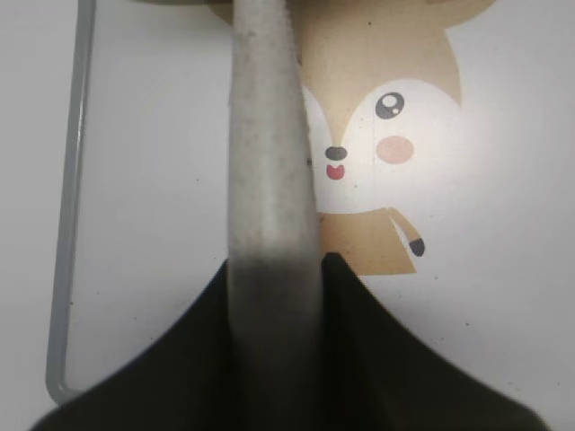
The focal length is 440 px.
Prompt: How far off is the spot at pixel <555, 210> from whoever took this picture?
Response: about 153 millimeters

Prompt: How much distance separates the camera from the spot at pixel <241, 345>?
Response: about 88 millimeters

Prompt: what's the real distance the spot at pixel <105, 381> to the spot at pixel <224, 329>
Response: about 23 millimeters

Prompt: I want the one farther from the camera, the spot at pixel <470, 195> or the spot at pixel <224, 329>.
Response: the spot at pixel <470, 195>

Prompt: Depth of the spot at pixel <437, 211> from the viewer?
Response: about 160 millimeters

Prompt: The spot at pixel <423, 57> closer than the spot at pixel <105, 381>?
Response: no

